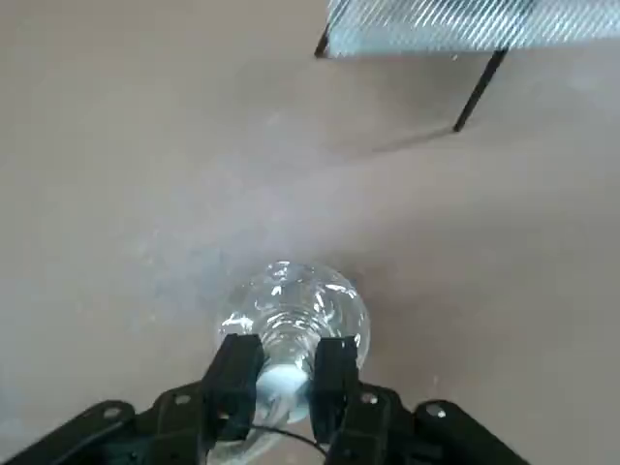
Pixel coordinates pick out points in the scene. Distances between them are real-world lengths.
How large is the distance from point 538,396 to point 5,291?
1.315ft

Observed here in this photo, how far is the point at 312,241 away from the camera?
0.896 feet

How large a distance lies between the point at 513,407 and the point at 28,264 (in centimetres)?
37.3

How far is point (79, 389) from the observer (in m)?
0.276

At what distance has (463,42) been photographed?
0.476ft

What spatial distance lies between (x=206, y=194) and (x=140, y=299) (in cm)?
9.2

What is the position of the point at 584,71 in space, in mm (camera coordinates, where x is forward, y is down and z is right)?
(270, -120, 197)

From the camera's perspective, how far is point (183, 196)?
0.901 ft

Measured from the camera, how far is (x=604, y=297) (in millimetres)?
270

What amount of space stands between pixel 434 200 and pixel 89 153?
25.6cm

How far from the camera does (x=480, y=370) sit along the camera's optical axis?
272 millimetres

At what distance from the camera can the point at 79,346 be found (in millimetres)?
276

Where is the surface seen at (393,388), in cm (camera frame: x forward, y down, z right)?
(27.2, 11.1, 5.9)

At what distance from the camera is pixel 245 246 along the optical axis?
0.274 metres

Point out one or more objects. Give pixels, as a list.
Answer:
- alcohol lamp [290,310]
